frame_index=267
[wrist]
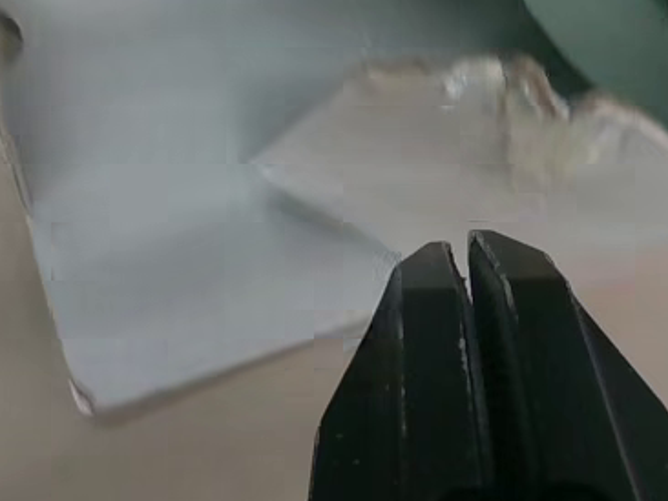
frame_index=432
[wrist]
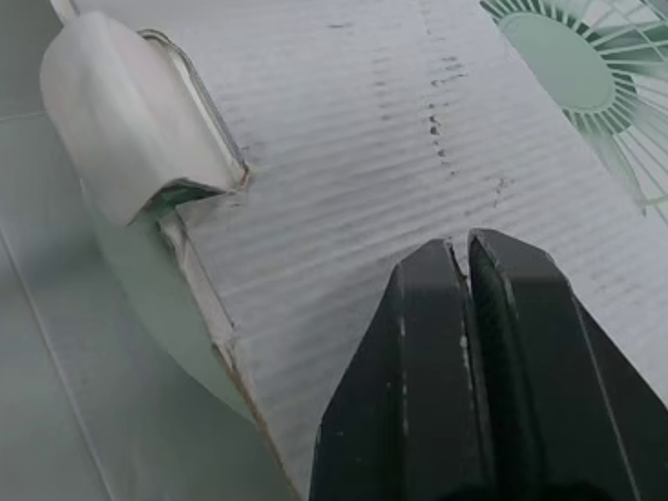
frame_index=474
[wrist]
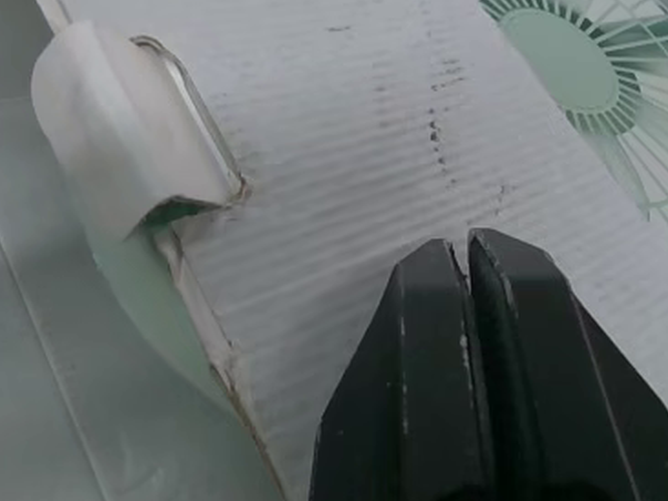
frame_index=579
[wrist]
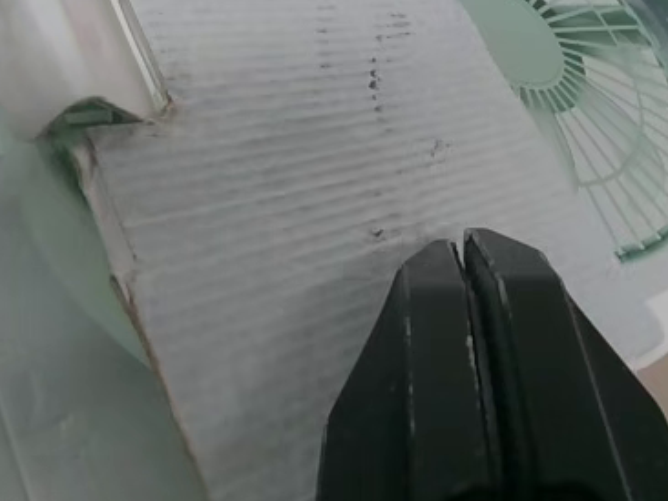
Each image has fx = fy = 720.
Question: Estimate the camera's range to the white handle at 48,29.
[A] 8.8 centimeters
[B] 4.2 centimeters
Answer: A

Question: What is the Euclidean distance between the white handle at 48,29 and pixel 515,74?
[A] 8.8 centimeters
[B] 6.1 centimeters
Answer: A

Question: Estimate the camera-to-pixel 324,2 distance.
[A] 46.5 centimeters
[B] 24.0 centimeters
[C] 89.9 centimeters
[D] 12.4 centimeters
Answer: D

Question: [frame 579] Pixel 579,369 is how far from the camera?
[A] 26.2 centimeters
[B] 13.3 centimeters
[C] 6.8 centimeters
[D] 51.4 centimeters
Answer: C

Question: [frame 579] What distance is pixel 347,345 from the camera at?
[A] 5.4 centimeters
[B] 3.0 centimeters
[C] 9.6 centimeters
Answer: C

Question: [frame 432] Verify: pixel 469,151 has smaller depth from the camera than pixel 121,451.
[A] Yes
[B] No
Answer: A

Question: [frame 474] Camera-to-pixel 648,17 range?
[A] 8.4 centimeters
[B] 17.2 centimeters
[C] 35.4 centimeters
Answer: B

